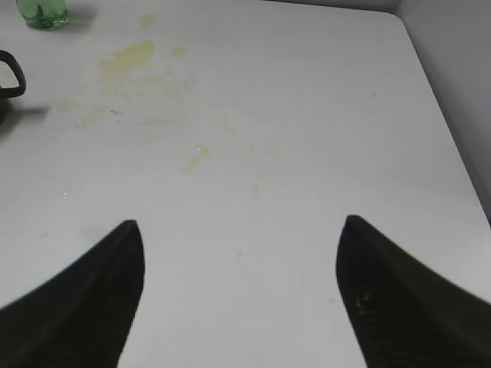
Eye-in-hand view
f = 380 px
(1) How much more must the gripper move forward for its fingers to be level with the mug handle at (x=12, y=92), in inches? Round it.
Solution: Approximately 12 inches.
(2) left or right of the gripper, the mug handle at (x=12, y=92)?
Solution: Left, I think.
